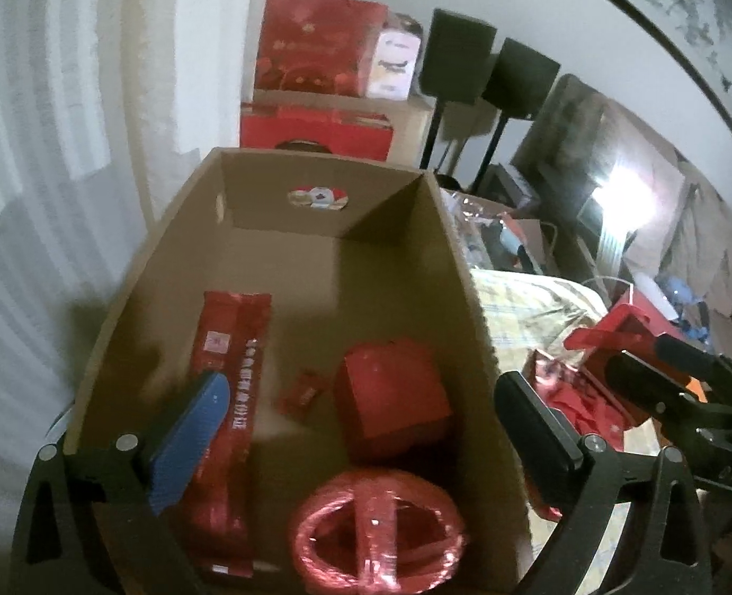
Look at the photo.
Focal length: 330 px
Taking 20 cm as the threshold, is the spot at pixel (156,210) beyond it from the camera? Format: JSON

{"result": true}

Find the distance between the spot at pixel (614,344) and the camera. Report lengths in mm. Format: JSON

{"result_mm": 280}

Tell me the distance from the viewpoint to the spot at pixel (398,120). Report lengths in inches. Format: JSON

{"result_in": 23.9}

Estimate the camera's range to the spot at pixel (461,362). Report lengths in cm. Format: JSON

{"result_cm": 21.4}

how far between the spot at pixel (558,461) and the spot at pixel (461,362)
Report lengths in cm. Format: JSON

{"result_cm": 14.8}

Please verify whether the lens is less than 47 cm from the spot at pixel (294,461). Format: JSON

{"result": true}

